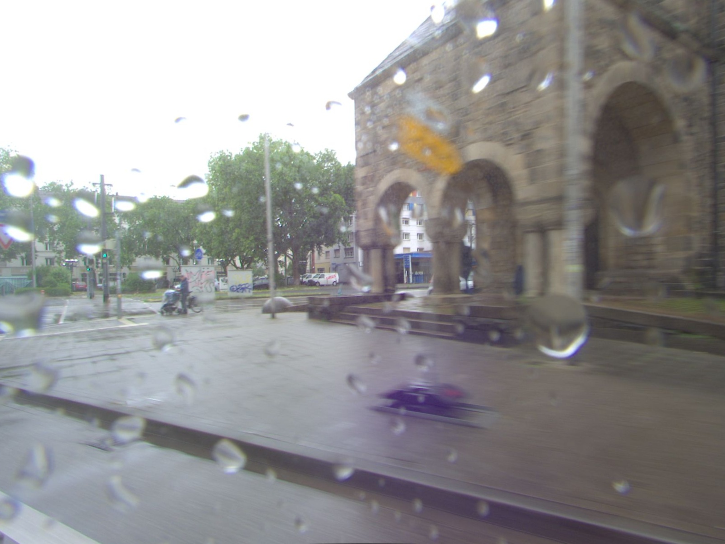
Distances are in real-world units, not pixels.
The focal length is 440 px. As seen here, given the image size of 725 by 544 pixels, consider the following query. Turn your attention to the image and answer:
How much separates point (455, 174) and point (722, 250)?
11.4m

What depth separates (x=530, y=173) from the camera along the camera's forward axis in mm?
8738

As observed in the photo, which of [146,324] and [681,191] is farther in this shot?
[146,324]

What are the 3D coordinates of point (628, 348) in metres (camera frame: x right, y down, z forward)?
(4.18, 1.15, 6.96)

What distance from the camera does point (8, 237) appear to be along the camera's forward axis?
512 inches

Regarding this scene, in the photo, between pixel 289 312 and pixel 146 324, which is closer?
pixel 146 324

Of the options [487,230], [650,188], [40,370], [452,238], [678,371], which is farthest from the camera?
[487,230]

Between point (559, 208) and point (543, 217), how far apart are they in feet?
1.20

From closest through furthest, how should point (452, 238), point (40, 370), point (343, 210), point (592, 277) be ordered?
point (40, 370) → point (452, 238) → point (592, 277) → point (343, 210)

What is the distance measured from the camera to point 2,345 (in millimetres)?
10445

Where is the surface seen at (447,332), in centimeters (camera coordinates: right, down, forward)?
(167, 115, 872)

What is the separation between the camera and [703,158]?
11.6 metres

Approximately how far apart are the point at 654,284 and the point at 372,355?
8880 millimetres

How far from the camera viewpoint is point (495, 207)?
53.2 ft

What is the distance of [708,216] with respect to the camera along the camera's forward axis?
38.7ft

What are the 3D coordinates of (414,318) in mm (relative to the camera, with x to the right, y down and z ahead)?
(1177, 991, 9989)

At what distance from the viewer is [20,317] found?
19392 mm

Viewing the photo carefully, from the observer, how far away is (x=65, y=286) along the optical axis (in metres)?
48.0

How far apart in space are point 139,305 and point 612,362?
80.3 ft

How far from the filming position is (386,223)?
13460mm

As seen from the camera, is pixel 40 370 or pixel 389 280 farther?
pixel 389 280

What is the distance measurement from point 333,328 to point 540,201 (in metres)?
5.36

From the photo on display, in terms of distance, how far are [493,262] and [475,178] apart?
6016 millimetres
